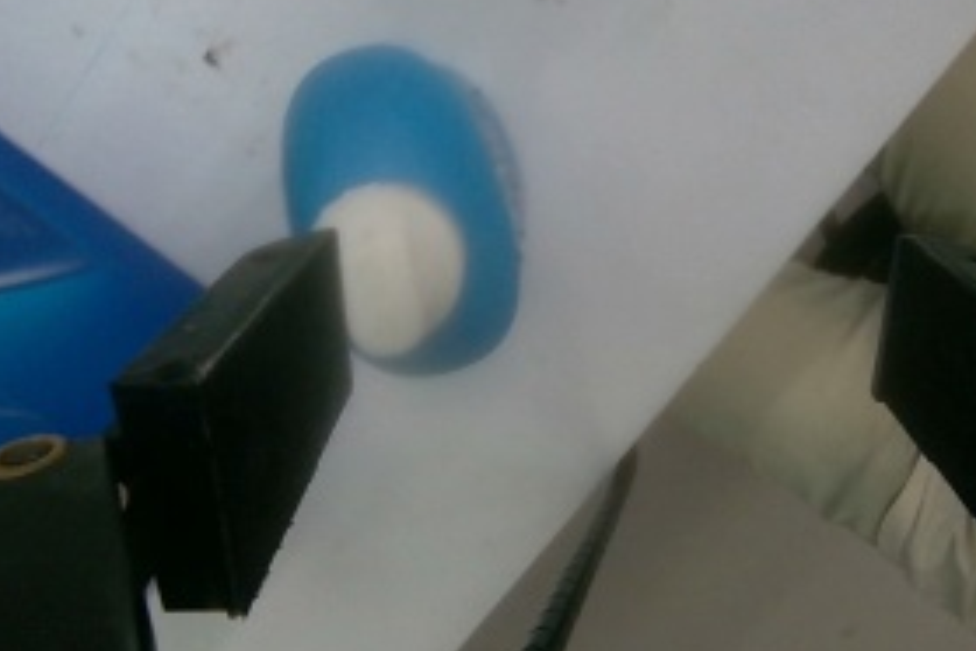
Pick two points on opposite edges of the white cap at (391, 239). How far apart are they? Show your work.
True size ≈ 3.3 cm
Opposite edges: (374, 185), (422, 339)
Size in the image = √((422 − 374)² + (339 − 185)²) = 161 px
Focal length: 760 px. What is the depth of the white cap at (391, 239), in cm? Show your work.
Distance = focal length × true size ÷ size in the image = 760 × 3.3 ÷ 161 = 15.6 cm
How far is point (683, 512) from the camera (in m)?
1.025
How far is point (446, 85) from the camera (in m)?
0.188
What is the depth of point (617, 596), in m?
1.050
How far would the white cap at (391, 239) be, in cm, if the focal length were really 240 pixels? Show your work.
Distance = focal length × true size ÷ size in the image = 240 × 3.3 ÷ 161 = 4.9 cm
